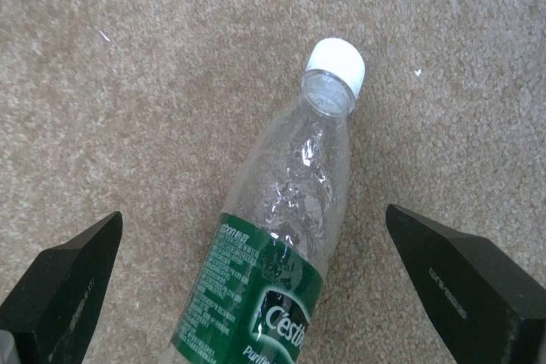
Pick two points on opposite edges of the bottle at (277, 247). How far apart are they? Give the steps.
Physical size ≈ 5.2 cm
Edges: (217, 226), (327, 266)
Size in the image = √((327 - 217)² + (266 - 226)²) = 117 px
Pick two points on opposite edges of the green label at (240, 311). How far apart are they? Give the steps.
Physical size ≈ 5.1 cm
Edges: (192, 292), (303, 337)
Size in the image = √((303 - 192)² + (337 - 292)²) = 120 px
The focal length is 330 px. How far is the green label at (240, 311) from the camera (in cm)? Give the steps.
Distance = focal length · physical size / size in the image = 330 · 5.1 / 120 = 14.0 cm
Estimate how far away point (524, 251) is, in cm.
18.9
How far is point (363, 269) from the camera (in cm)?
19.6
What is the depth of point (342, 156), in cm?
16.9
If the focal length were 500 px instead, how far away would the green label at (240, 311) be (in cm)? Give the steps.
Distance = focal length · physical size / size in the image = 500 · 5.1 / 120 = 21.2 cm
